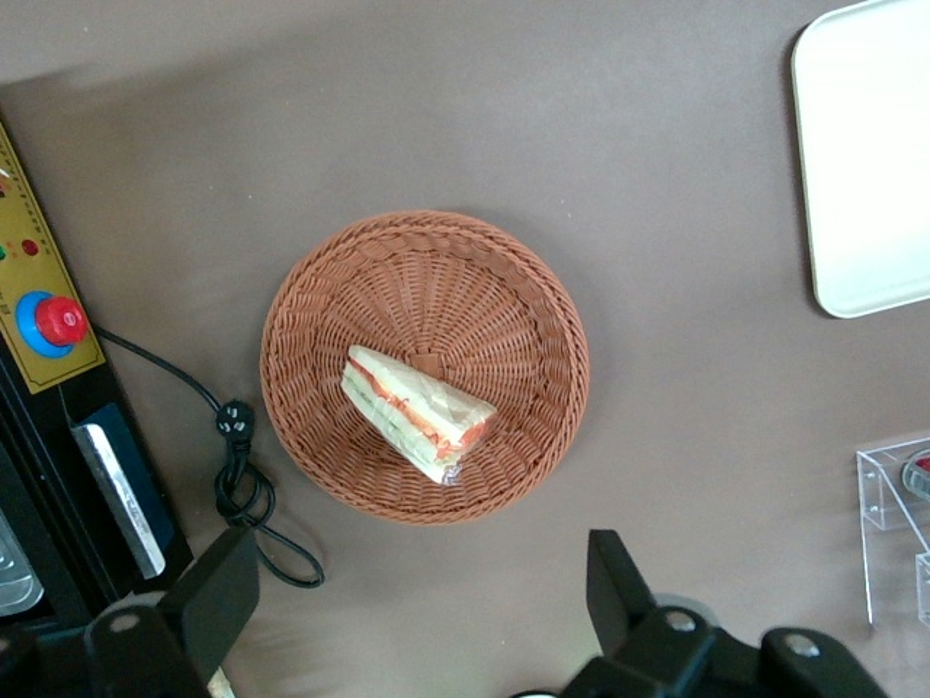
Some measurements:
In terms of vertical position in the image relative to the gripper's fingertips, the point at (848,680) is further down.
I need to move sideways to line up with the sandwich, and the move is 3 cm left.
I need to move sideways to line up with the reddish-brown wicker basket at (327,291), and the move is 11 cm left.
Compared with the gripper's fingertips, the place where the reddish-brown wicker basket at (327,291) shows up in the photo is higher.
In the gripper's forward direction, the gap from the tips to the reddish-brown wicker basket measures 36 cm.
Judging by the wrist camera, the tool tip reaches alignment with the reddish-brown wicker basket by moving up.
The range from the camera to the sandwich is 46 cm.
